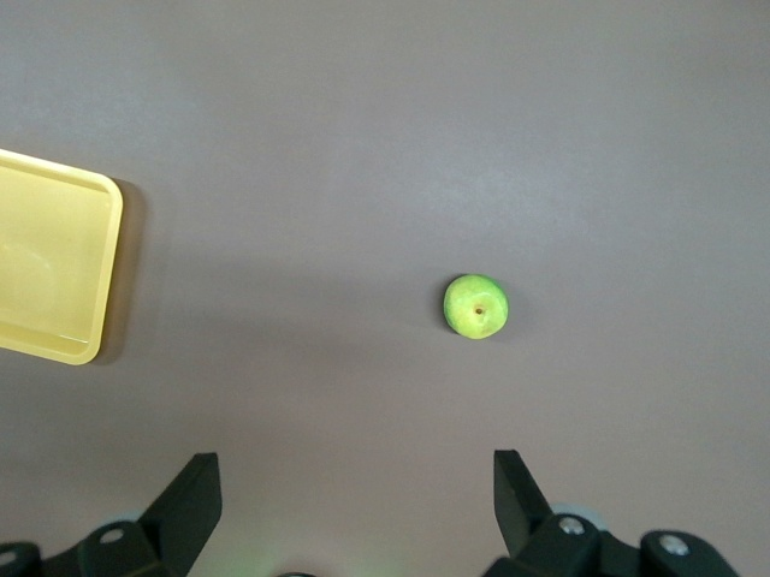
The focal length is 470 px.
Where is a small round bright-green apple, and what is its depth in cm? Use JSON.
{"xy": [474, 299], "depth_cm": 56.5}
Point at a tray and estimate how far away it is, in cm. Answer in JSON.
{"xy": [60, 210], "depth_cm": 63.1}
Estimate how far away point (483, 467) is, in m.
0.663
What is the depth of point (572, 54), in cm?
57.9
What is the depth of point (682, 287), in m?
0.614
